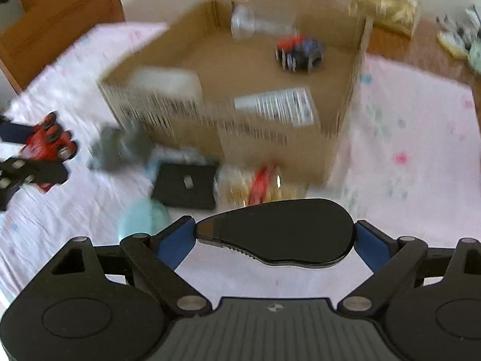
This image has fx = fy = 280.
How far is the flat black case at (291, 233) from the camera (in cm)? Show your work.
True size: about 7.8 cm
Edges: (194, 233), (355, 233)
Size in the image = 355 - 194 = 161 px
Depth = focal length * true size / size in the image = 280 * 7.8 / 161 = 13.6 cm
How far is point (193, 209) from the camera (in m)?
0.24
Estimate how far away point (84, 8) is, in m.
0.53
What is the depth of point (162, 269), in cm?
7.0
